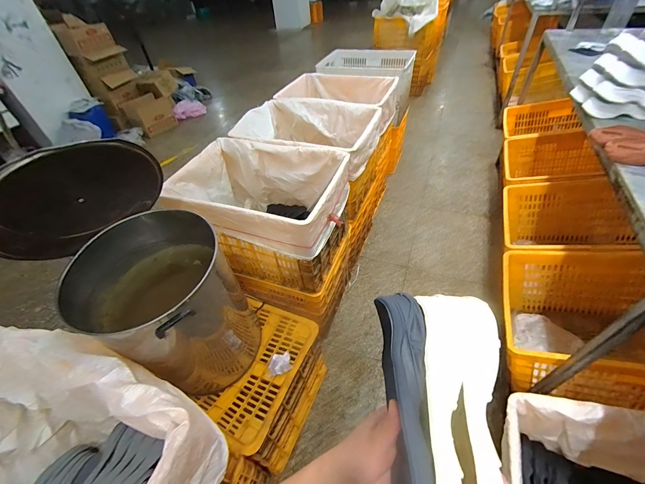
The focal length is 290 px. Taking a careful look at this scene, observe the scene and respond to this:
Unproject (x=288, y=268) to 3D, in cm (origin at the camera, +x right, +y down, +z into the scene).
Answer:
(-13.9, 10.7, 118.8)

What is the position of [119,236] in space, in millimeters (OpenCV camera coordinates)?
(-604, -18, 867)

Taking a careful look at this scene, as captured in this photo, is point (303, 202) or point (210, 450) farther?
point (303, 202)

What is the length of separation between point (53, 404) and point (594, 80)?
6.534 ft

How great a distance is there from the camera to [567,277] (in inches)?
49.13

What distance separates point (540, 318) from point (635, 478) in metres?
0.632

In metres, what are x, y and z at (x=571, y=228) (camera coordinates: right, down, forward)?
(1.377, -0.078, 1.606)

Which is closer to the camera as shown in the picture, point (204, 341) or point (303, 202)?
point (204, 341)

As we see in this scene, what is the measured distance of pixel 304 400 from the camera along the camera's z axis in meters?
1.209

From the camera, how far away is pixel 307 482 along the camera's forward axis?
30.7 centimetres

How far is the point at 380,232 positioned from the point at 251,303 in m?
1.173

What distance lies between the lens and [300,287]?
4.045 feet

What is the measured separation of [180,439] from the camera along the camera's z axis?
1.786ft

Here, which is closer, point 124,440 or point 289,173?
point 124,440

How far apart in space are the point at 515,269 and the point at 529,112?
163.2cm

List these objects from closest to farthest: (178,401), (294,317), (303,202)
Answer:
(178,401), (294,317), (303,202)

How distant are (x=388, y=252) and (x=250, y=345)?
112.3cm

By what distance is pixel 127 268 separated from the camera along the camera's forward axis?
2.929 feet

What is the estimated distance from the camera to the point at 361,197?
157.5 cm

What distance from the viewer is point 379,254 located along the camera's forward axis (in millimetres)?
1920

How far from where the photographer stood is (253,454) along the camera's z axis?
0.882 m

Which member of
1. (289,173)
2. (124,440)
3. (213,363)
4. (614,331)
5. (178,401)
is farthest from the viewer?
(289,173)

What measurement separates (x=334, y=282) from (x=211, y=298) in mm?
732
